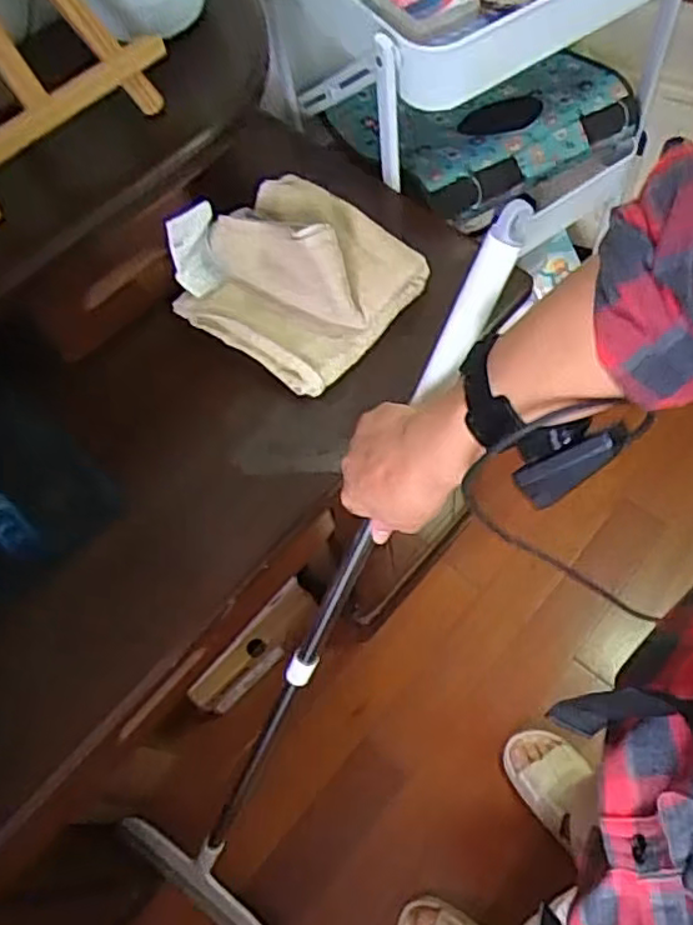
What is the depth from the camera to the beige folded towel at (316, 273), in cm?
70.9
